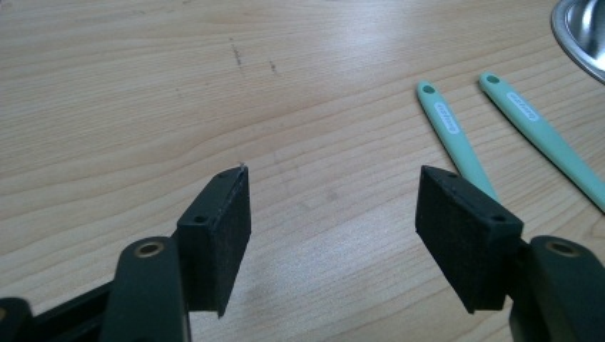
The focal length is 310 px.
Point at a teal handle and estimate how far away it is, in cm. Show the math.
Location: (525, 117)
Edge pixels: (538, 147), (555, 129)
Apparent span = sqrt((555 - 538)^2 + (147 - 129)^2) = 25 px
Real span ≈ 1.5 cm
Distance from the camera = focal length * real span / apparent span = 310 * 1.5 / 25 = 18.6 cm
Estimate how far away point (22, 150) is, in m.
0.171
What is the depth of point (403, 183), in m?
0.169
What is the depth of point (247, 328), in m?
0.131
